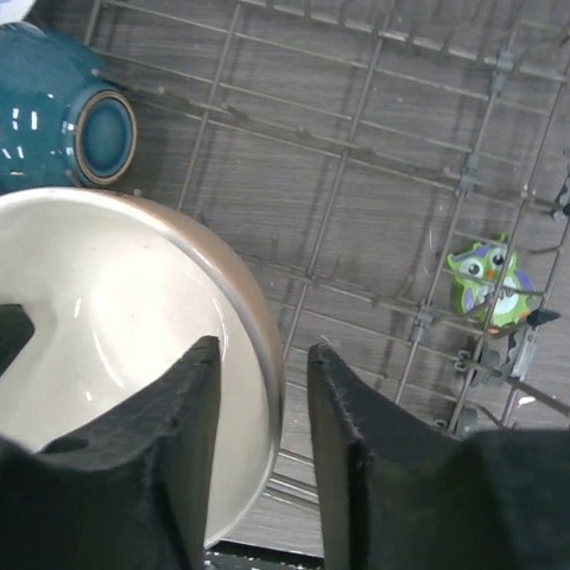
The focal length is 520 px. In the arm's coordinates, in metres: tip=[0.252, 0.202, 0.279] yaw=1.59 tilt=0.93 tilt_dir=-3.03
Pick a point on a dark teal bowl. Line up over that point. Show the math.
Dark teal bowl: at (43, 118)
Spot straight below the gripper: (262, 353)
Gap right in the image: about -0.149 m
Gap up in the image: about 0.128 m
Image right, in the arm's axes = (cos(yaw), sin(yaw)) = (cos(1.59), sin(1.59)) = (-0.019, 1.000)
Image up, in the arm's axes = (-sin(yaw), cos(yaw)) = (-1.000, -0.019)
Move = gap right * image right + gap up * image up = -0.149 * (-0.019, 1.000) + 0.128 * (-1.000, -0.019) = (-0.125, -0.151) m
Target = tip + move = (0.252, 0.202) + (-0.125, -0.151) = (0.127, 0.051) m
Length of the move = sqrt((-0.125)^2 + (-0.151)^2) = 0.196 m
Lined up before moving (within 0.02 m)? 0.196 >= 0.02, so no
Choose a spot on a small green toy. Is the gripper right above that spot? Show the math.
Small green toy: at (480, 261)
Spot straight below the gripper: (262, 353)
Gap right in the image: about 0.129 m
Gap up in the image: about 0.051 m
Image right, in the arm's axes = (cos(yaw), sin(yaw)) = (cos(1.59), sin(1.59)) = (-0.019, 1.000)
Image up, in the arm's axes = (-sin(yaw), cos(yaw)) = (-1.000, -0.019)
Move = gap right * image right + gap up * image up = 0.129 * (-0.019, 1.000) + 0.051 * (-1.000, -0.019) = (-0.053, 0.128) m
Target = tip + move = (0.252, 0.202) + (-0.053, 0.128) = (0.199, 0.330) m
Length of the move = sqrt((-0.053)^2 + 0.128^2) = 0.139 m
Lined up (within 0.02 m)? 0.139 >= 0.02, so no
